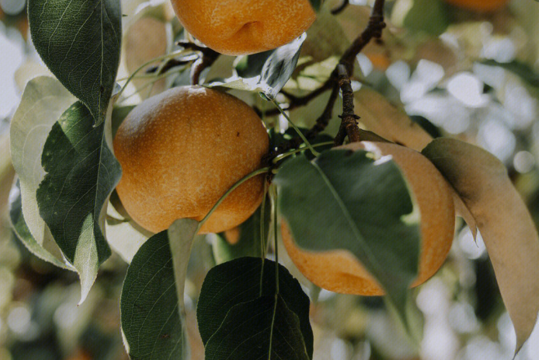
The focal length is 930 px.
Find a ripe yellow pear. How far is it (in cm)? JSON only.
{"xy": [430, 228], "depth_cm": 40.5}
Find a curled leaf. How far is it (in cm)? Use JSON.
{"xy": [498, 226], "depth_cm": 43.0}
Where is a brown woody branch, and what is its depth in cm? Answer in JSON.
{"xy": [349, 63], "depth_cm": 53.5}
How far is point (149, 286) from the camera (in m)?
0.43
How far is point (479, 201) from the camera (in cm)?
43.2
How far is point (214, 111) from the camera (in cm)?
45.2
